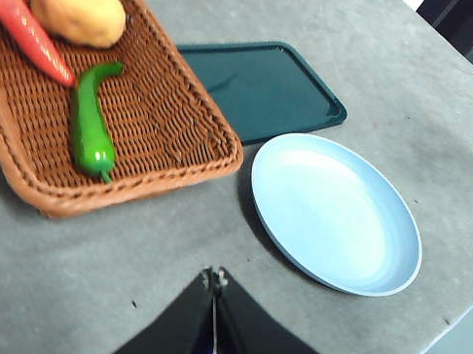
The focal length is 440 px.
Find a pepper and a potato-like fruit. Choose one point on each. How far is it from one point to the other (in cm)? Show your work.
Pepper: pixel (92, 122), depth ~ 37.2 cm
Potato-like fruit: pixel (78, 10), depth ~ 42.3 cm
Offset across the image ~ 11.8 cm
Depth offset = 42.3 - 37.2 = 5.1 cm
Distance = sqrt(offset across the image**2 + depth offset**2) = sqrt(11.8**2 + 5.1**2) = 12.9 cm
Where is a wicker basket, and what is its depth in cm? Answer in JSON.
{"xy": [188, 168], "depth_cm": 35.1}
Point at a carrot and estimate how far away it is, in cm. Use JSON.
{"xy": [12, 14], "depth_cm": 39.1}
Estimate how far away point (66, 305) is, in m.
0.314
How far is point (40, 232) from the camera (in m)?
0.339
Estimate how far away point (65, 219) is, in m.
0.353
